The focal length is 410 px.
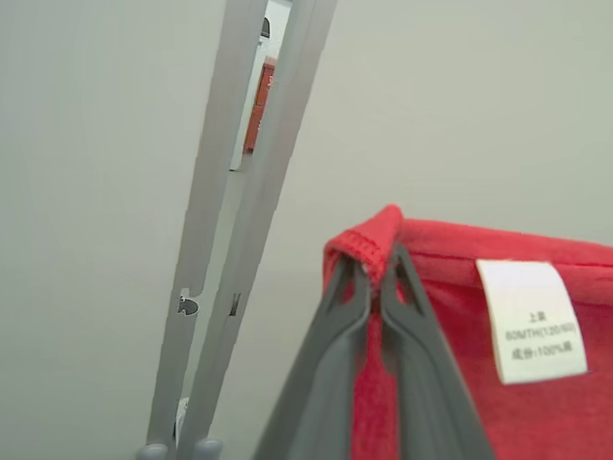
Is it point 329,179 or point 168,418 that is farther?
point 168,418

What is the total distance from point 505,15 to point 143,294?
0.474 meters

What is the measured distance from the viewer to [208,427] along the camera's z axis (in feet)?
1.997

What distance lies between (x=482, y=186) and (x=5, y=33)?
476mm

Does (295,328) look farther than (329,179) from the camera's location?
Yes

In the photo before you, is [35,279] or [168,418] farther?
[168,418]

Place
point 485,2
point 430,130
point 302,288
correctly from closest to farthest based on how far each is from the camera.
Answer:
point 485,2, point 430,130, point 302,288

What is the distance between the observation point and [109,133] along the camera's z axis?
363 millimetres

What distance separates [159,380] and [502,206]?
19.42 inches

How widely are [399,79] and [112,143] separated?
26.6cm

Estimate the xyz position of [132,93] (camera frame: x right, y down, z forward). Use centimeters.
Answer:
(-14.1, -11.3, 35.0)

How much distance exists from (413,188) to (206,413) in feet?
1.401

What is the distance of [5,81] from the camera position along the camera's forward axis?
330 millimetres

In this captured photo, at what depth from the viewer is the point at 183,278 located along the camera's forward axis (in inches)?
18.41

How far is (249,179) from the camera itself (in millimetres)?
419

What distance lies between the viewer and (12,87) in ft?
1.093

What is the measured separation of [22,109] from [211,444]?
0.501m

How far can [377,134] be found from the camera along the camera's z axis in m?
0.415

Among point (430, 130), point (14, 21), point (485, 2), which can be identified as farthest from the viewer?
point (430, 130)

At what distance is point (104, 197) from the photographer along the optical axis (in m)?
0.395

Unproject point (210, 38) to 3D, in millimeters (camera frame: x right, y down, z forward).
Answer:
(-78, -159, 344)

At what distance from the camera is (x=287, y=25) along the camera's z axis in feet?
1.183

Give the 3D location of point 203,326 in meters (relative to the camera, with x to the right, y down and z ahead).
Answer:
(-0.123, 0.115, 0.513)
